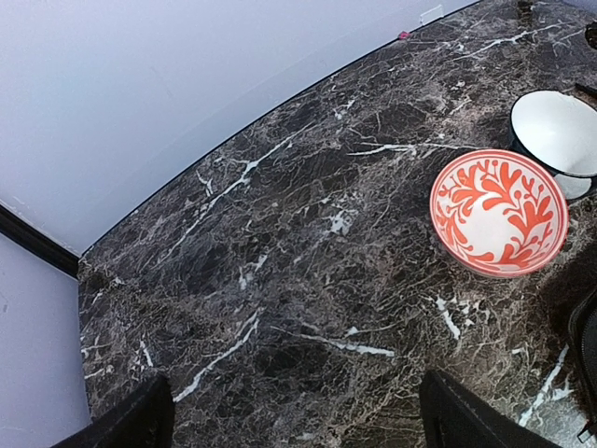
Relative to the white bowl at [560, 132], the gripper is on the left.
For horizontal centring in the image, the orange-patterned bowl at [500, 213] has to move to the left.
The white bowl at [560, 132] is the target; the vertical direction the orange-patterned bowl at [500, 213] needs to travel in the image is up.
